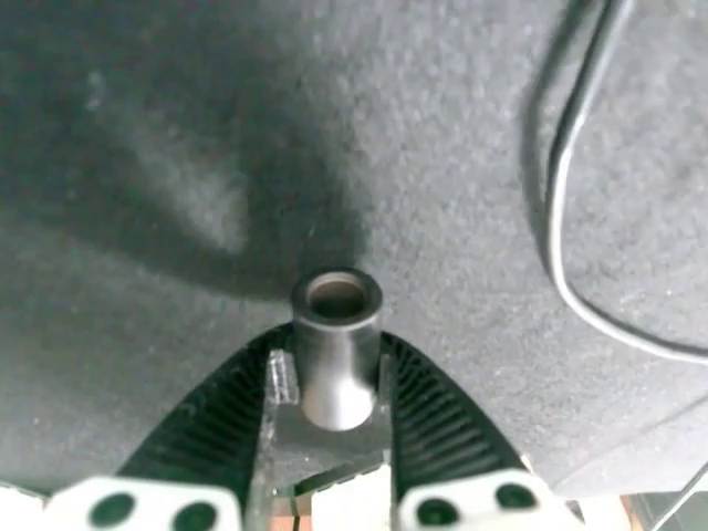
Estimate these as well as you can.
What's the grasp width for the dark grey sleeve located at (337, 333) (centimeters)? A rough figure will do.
2
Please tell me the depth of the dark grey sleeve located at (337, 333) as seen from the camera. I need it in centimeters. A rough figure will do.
10
